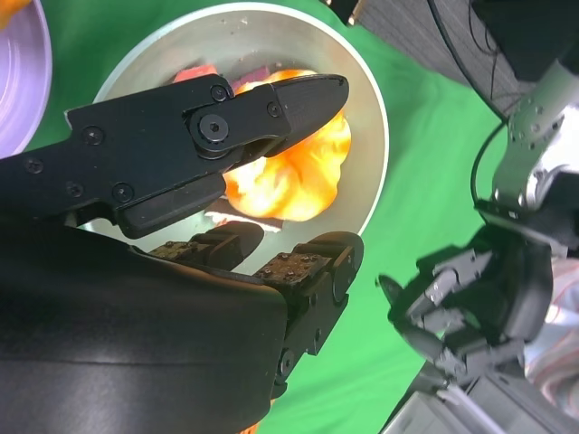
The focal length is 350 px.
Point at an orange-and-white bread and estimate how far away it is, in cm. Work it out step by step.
Location: (290, 175)
Edge pixels: (239, 211), (348, 152)
Size in pixels = sqrt((348 - 239)^2 + (211 - 152)^2) = 124 px
Real size ≈ 8.8 cm
Depth = focal length * real size / size in pixels = 350 * 8.8 / 124 = 24.8 cm
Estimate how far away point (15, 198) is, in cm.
6.0
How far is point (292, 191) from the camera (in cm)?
24.5
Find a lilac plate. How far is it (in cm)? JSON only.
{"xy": [23, 71], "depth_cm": 20.8}
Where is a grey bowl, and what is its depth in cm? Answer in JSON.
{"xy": [366, 99], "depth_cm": 22.9}
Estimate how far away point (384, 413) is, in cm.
62.9
